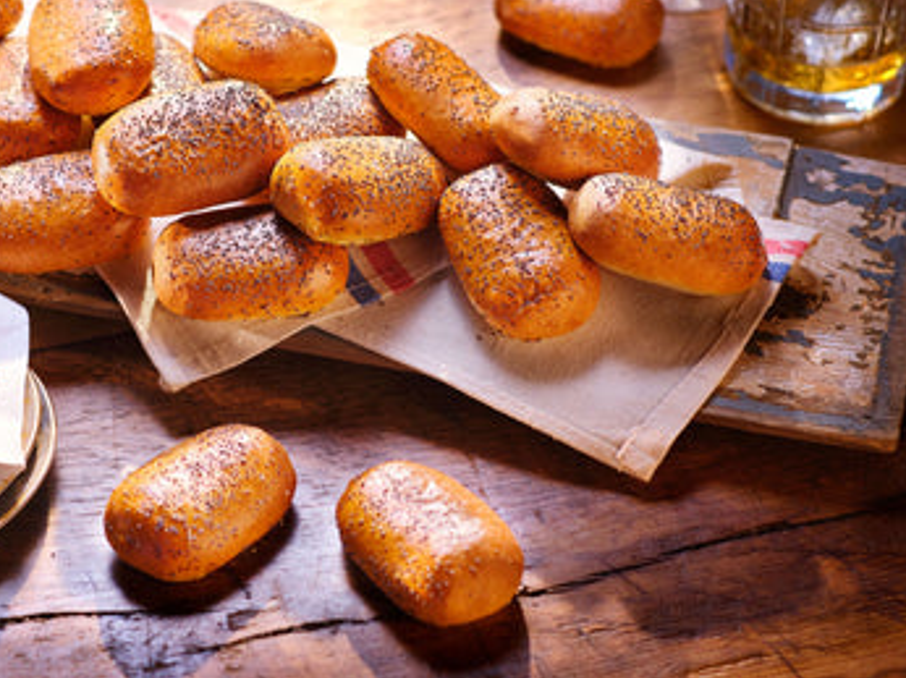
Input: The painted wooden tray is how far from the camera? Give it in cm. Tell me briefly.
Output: 76.5 cm from the camera.
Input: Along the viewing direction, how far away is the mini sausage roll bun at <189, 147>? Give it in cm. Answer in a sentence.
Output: It's 78.3 cm away.
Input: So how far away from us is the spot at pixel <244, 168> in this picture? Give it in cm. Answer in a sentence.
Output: The spot at pixel <244, 168> sits about 79.2 cm away.
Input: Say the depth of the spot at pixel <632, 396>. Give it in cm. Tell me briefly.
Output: 76.2 cm or so.
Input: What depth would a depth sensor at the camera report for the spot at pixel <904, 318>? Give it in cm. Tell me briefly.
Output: 78.4 cm.
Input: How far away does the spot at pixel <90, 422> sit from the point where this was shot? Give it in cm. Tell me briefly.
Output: Close to 78.2 cm.
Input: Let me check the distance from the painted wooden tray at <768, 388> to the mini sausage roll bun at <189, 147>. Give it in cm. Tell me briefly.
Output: ~21.4 cm
